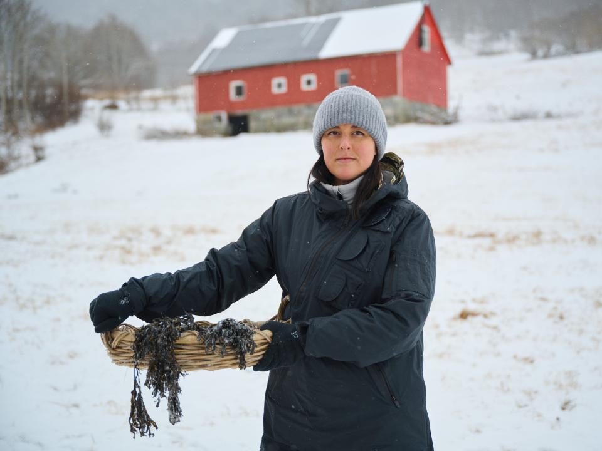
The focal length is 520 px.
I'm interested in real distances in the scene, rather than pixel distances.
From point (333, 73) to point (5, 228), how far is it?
66.8 feet

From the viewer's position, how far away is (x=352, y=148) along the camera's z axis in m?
2.30

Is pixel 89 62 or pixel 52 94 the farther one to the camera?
pixel 89 62

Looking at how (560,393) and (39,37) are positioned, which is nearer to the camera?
(560,393)

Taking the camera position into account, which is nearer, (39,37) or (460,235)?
(460,235)

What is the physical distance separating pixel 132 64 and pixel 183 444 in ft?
202

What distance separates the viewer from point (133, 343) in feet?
6.87

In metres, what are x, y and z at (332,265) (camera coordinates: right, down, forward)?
(0.13, 0.16, 2.12)

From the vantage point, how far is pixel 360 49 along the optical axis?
1138 inches

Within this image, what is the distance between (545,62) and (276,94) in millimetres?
25461

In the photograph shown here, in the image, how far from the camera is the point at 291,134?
2916 cm

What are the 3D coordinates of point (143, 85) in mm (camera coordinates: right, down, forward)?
(-19988, -17763, 66312)

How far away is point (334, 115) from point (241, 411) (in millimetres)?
3190

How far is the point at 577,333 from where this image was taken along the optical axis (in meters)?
6.08

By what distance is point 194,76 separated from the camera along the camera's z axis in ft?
110

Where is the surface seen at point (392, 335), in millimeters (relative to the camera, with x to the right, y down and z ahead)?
(330, 398, 1894)

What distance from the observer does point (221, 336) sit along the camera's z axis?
2086 mm

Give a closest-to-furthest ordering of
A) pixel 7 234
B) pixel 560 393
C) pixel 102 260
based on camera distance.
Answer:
pixel 560 393 < pixel 102 260 < pixel 7 234

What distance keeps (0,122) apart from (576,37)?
160 feet

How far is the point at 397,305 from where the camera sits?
1.91 metres

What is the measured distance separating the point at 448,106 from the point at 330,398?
34285 mm

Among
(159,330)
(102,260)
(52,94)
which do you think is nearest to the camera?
(159,330)

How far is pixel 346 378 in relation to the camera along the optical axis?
204cm
